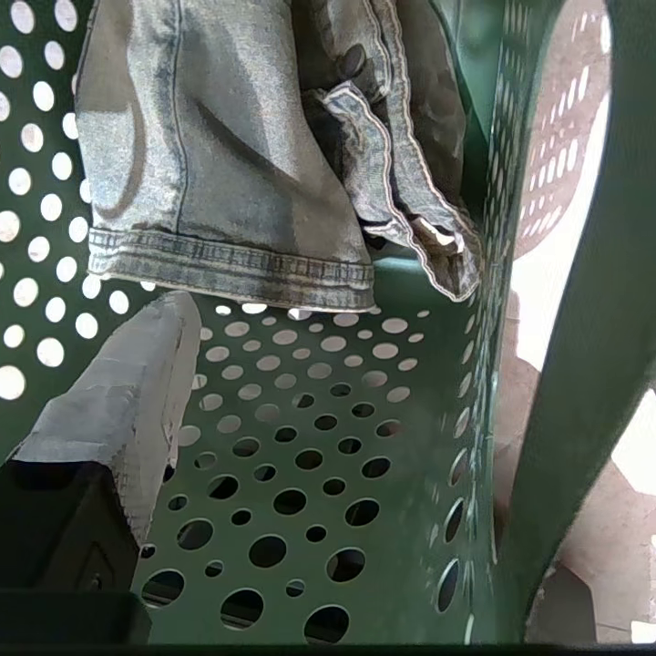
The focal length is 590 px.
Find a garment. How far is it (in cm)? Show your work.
Position in the image: (223, 215)
Edge pixels: (83, 155), (322, 155)
Apparent size = 322 - 83 = 239 px
Actual size ≈ 13.8 cm
Distance from the camera = focal length · actual size / apparent size = 590 · 13.8 / 239 = 34.1 cm
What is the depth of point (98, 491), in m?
0.076
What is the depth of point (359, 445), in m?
0.348
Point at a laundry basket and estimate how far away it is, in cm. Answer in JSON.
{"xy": [320, 545], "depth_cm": 28.9}
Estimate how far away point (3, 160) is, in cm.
29.8
